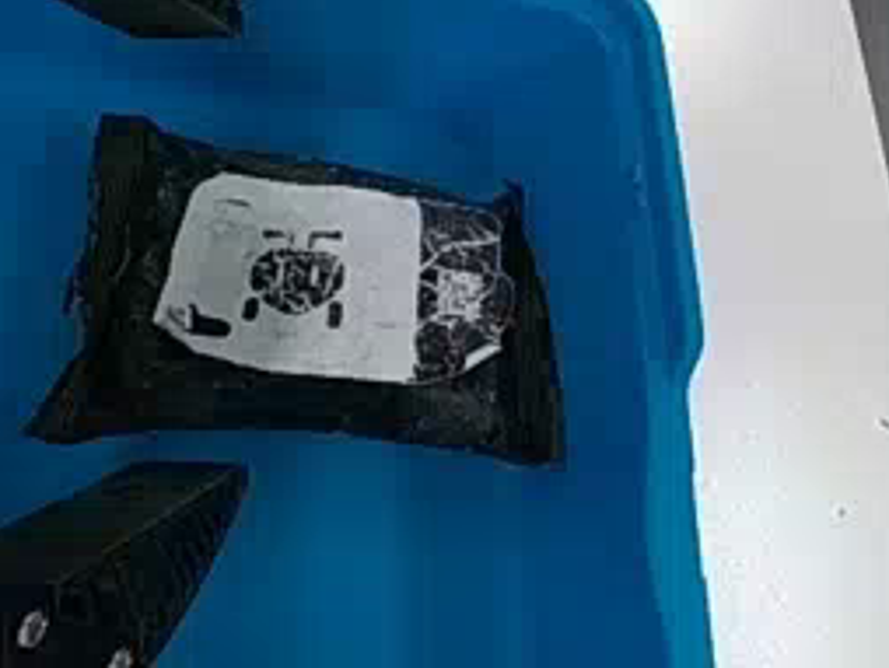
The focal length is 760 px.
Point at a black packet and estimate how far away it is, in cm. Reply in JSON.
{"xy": [155, 379], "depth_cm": 18.9}
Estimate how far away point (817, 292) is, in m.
0.32
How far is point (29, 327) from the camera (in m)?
0.21
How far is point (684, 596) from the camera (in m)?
0.19
